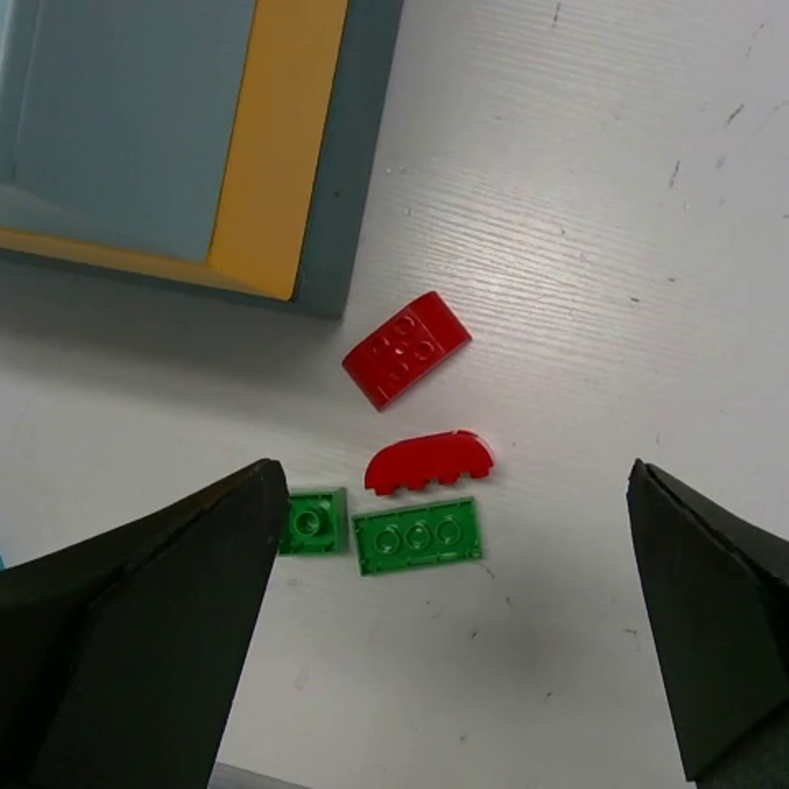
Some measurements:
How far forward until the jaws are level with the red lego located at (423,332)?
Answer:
In the gripper's forward direction, the gap from the tips to the red lego located at (423,332) measures 15.3 centimeters.
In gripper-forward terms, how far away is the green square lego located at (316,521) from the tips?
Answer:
For the fingertips to be even with the green square lego located at (316,521), the arm must advance 8.0 centimeters.
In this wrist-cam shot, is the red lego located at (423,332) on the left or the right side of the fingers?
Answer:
Relative to my fingers, the red lego located at (423,332) is on my left.
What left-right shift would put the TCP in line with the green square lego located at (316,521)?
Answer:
The lateral move that lines the hand up with the green square lego located at (316,521) is 8.0 centimeters left.
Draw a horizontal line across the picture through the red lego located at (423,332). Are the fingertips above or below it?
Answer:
In the picture, the fingertips are below the red lego located at (423,332).
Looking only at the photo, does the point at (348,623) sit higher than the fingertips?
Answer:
No.
